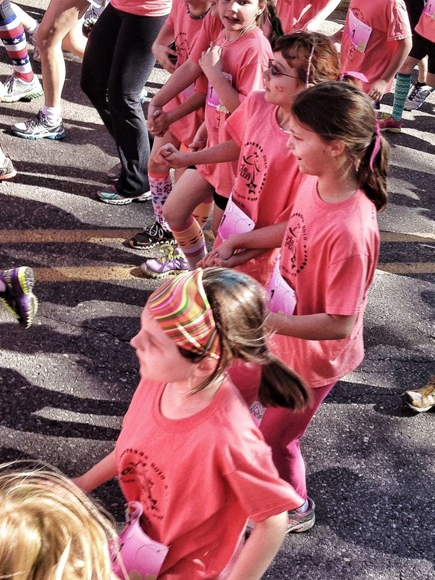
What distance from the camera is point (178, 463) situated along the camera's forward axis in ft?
6.77

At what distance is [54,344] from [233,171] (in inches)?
46.5

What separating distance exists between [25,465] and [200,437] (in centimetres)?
143

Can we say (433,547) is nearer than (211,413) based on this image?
No

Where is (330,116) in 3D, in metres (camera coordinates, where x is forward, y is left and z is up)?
(2.66, -0.35, 0.54)

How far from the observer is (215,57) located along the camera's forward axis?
12.6 feet

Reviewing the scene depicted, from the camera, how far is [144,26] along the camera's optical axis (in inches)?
190

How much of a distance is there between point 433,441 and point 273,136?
5.50ft

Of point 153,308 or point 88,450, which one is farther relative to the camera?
point 88,450

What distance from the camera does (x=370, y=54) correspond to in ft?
19.9

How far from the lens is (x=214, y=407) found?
81.7 inches

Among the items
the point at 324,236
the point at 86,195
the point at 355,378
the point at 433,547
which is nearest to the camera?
the point at 324,236

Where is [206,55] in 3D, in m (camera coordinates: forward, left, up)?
(3.85, 0.05, 1.07)

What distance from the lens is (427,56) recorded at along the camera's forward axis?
26.5ft

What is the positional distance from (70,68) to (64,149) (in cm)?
176

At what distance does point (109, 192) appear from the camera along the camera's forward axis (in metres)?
5.39

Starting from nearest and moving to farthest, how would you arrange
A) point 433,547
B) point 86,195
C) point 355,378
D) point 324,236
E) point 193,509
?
point 193,509
point 324,236
point 433,547
point 355,378
point 86,195

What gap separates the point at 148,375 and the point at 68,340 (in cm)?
203

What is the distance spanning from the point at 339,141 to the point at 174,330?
971 millimetres

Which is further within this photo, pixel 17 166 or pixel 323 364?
pixel 17 166

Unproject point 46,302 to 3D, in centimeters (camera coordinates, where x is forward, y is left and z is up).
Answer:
(430, 87, -6)

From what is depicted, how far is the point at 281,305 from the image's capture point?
2.83 meters

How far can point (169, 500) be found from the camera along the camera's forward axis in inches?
82.2
